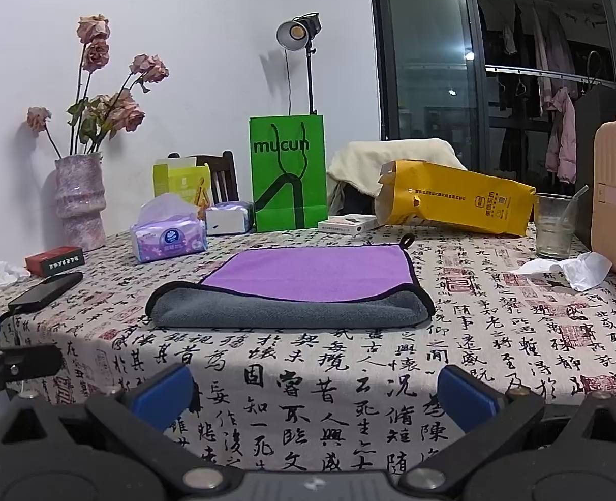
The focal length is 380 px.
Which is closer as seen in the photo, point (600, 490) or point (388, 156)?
point (600, 490)

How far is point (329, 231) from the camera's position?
2.744ft

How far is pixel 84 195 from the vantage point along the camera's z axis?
31.56 inches

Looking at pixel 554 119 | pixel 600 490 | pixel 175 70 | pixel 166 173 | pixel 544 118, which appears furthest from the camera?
pixel 544 118

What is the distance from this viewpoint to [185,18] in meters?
1.280

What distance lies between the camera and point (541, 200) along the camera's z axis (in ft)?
1.808

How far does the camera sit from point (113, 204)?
105.5 cm

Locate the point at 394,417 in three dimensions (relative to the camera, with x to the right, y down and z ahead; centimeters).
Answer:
(6.6, 12.8, 26.6)

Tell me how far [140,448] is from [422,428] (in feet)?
0.834

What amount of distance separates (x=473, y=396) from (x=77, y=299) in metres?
0.553

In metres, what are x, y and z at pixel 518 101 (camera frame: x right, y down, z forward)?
(1.953, -1.439, 2.962)

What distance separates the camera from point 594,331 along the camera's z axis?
11.43 inches

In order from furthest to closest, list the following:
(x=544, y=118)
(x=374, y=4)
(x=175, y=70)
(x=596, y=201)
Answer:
(x=544, y=118) → (x=374, y=4) → (x=175, y=70) → (x=596, y=201)

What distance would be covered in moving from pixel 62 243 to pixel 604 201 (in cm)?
119.9

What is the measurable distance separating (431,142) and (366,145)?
0.308m

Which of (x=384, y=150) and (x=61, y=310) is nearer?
(x=61, y=310)

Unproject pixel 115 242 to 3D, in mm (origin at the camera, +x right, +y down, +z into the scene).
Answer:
(-512, -27, 916)

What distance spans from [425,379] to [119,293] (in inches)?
17.14

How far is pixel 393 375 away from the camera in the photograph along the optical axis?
269 mm

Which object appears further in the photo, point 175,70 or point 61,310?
point 175,70

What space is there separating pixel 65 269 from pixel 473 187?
84.3 centimetres

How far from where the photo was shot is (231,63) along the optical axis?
166.5cm

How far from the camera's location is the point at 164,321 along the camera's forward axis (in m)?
0.373
